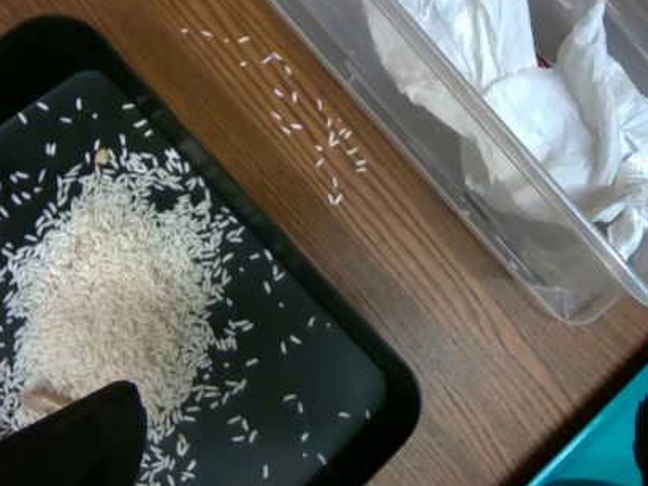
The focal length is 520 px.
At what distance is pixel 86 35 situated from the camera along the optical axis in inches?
11.92

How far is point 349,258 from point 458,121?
0.10 m

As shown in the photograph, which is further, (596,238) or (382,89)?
(382,89)

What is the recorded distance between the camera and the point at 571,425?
0.29 m

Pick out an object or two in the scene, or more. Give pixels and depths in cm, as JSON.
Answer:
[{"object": "black tray", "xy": [314, 371], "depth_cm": 28.8}]

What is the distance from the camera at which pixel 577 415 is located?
0.956 feet

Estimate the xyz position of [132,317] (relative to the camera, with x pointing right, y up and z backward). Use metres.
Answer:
(-0.099, -0.039, -0.287)

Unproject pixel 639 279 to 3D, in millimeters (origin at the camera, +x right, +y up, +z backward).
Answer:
(129, -15, -195)

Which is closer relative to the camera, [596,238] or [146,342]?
[596,238]

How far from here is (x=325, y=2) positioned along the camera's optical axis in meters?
0.31

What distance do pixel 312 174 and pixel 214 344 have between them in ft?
0.35

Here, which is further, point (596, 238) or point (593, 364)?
point (593, 364)

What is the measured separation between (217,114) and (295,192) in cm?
6.3

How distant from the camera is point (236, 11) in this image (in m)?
0.31

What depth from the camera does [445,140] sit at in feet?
0.92

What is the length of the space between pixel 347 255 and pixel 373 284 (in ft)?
0.07

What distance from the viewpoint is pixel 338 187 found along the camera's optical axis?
302 millimetres

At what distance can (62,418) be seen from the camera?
0.268 ft
